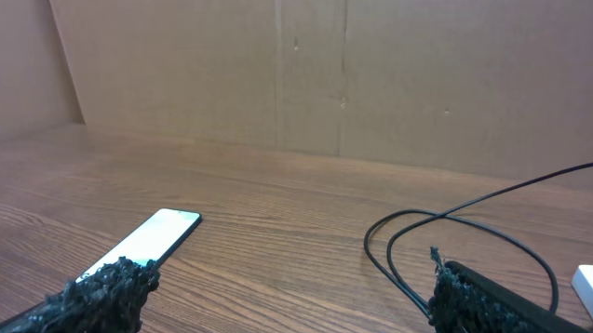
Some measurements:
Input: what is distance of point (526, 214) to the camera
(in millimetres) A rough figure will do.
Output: 443
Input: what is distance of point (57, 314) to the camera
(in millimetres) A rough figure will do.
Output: 60
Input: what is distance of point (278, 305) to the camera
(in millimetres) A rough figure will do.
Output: 311
